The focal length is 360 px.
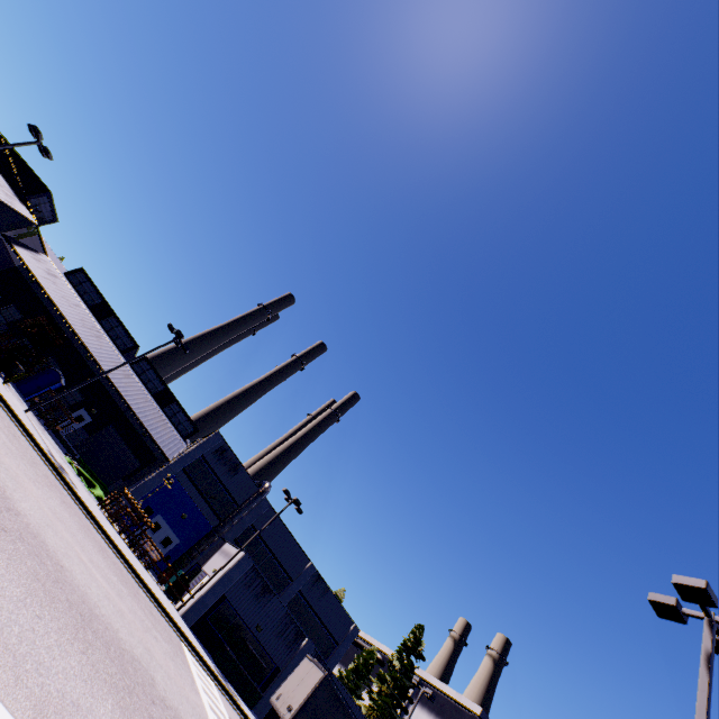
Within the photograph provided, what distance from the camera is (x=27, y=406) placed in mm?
27297

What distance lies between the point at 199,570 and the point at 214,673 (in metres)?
10.7

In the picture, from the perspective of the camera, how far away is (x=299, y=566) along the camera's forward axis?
3522 cm

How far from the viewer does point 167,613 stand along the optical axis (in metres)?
19.0

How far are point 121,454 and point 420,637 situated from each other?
34529 millimetres

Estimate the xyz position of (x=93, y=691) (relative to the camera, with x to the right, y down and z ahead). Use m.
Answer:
(-4.66, 5.83, 6.31)

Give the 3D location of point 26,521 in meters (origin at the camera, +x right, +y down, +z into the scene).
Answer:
(-8.55, 4.17, 9.23)

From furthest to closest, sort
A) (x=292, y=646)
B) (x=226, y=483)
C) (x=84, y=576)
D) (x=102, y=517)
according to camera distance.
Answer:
(x=226, y=483), (x=292, y=646), (x=102, y=517), (x=84, y=576)

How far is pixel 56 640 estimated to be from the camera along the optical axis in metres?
6.34

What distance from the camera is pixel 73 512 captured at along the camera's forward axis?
15.9 meters

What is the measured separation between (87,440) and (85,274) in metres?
19.2

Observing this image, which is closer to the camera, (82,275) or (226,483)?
(226,483)

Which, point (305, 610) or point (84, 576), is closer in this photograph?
point (84, 576)

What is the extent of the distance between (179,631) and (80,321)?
28719 millimetres

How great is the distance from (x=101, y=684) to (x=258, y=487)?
99.7ft

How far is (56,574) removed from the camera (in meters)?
8.61

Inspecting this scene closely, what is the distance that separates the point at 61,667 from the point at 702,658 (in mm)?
13325

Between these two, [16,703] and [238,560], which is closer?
[16,703]

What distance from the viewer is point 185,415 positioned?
140 ft

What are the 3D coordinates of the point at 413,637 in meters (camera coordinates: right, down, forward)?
(5.23, 26.68, 34.50)

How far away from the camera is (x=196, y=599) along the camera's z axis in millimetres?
23562

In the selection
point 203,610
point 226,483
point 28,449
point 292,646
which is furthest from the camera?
point 226,483

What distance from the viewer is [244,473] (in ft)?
114
